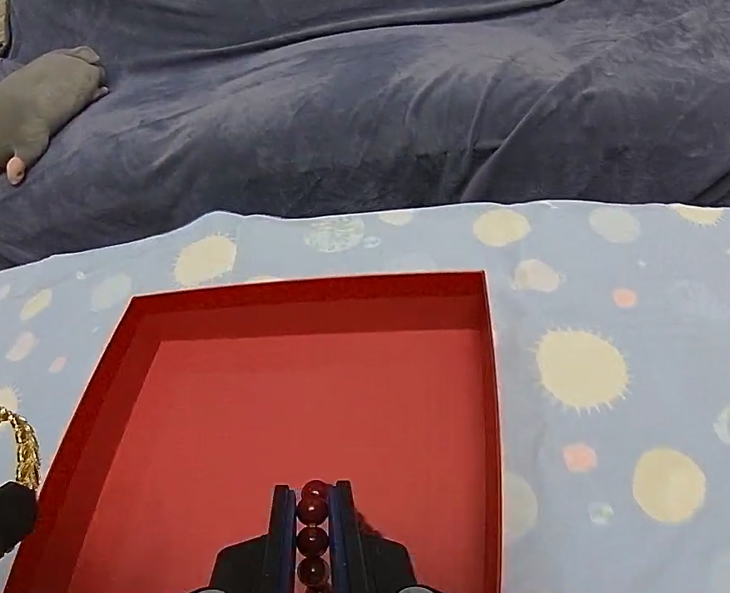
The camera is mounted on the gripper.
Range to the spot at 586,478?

0.246 meters.

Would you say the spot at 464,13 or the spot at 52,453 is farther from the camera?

The spot at 464,13.

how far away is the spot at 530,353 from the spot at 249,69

0.918 meters.

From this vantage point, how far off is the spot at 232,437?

0.300 meters.

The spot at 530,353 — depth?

0.312 meters.

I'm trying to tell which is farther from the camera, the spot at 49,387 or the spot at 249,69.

The spot at 249,69.

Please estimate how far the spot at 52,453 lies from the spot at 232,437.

0.146 meters.

